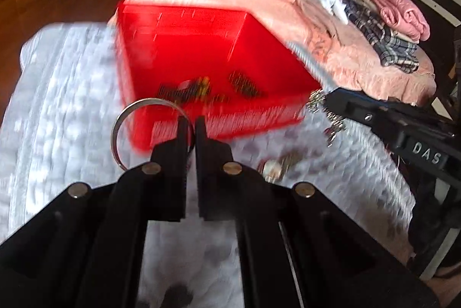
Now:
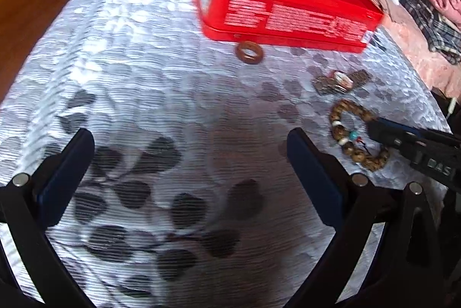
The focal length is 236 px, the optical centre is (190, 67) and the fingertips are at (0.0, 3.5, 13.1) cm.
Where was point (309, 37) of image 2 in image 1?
[239, 133]
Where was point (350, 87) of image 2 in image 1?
[280, 175]
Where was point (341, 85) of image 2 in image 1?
[270, 175]
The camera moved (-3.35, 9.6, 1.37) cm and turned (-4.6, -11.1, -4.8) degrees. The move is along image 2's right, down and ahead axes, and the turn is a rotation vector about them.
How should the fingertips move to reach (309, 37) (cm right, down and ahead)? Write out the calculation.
Same point in image 1: (239, 133)
Lens distortion: too large to triangulate
Depth by eye ≈ 24.2 cm
Right of the camera ≈ 13.5 cm
Down from the camera ≈ -3.4 cm
Offset = (right, down, depth) - fingertips = (13.5, -3.4, 24.2) - (0.0, 3.5, 13.1) = (13.5, -6.9, 11.1) cm
Between the fingers? no
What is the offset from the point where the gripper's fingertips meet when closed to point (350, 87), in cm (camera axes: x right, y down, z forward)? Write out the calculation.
Same point in image 1: (280, 175)
Lens distortion: too large to triangulate
Depth by eye ≈ 20.7 cm
Right of the camera ≈ 16.9 cm
Down from the camera ≈ 2.2 cm
Offset = (right, down, depth) - fingertips = (16.9, 2.2, 20.7) - (0.0, 3.5, 13.1) = (16.9, -1.3, 7.6) cm
Between the fingers? no
